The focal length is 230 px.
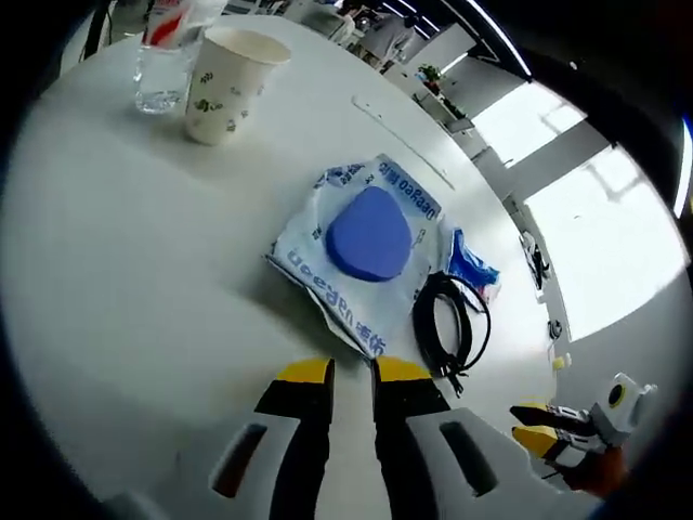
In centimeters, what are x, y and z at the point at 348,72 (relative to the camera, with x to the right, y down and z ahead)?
(-1.3, -46.5, 43.2)

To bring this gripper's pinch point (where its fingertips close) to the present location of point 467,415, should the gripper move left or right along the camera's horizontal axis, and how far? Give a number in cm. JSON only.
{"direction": "right", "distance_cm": 3.9}

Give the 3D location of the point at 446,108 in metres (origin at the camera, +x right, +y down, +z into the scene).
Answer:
(1.354, -2.157, 2.589)

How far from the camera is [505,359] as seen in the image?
31.1 cm

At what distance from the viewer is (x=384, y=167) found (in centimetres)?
24.5

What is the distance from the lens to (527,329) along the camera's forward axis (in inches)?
19.95

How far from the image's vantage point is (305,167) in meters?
0.189

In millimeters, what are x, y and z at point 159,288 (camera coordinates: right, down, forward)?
(-99, 16, 85)

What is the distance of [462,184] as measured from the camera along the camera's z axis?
0.550m

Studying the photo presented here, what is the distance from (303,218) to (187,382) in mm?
122

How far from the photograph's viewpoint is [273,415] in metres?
0.063

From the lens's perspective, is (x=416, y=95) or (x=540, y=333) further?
(x=416, y=95)

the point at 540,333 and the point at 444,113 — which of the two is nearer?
the point at 540,333

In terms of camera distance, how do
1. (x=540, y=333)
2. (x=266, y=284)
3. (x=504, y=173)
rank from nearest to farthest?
(x=266, y=284), (x=540, y=333), (x=504, y=173)

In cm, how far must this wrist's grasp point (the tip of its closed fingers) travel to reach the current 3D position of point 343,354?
1.9

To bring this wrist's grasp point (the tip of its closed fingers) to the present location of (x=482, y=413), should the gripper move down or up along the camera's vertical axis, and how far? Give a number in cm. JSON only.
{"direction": "down", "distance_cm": 15.2}

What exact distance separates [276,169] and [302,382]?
154mm

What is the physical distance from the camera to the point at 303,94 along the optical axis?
0.247 meters

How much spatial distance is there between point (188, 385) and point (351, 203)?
0.575 feet

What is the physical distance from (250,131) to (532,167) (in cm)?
342.3

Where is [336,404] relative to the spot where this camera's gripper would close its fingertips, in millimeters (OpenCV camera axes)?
(-8, 40, -5)

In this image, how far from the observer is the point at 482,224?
1.677 feet

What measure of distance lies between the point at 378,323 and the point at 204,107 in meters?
0.193

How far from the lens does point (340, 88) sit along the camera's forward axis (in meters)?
0.336

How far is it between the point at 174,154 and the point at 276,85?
0.188 metres

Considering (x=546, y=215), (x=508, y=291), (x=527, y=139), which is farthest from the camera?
(x=527, y=139)

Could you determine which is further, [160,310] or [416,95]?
[416,95]
